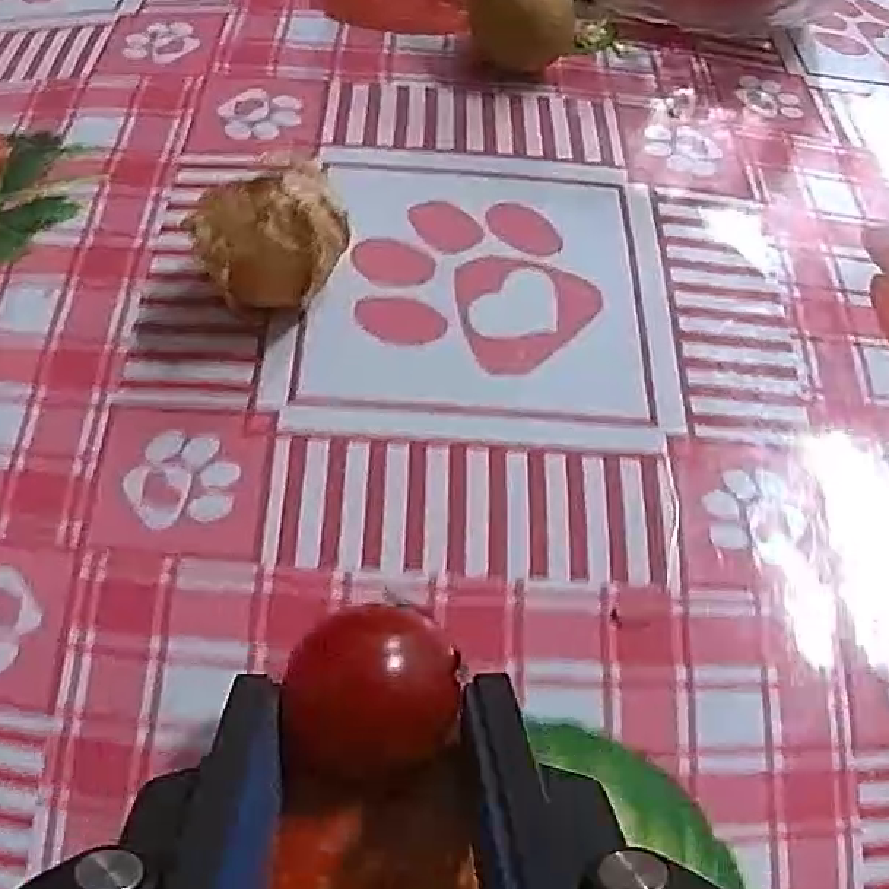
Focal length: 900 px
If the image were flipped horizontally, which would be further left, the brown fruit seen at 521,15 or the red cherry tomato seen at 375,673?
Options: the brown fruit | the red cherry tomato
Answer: the brown fruit
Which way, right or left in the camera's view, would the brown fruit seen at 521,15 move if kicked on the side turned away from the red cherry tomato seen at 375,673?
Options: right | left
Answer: left
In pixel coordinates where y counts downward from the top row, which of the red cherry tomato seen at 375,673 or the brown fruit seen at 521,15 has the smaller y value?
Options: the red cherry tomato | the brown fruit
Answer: the brown fruit
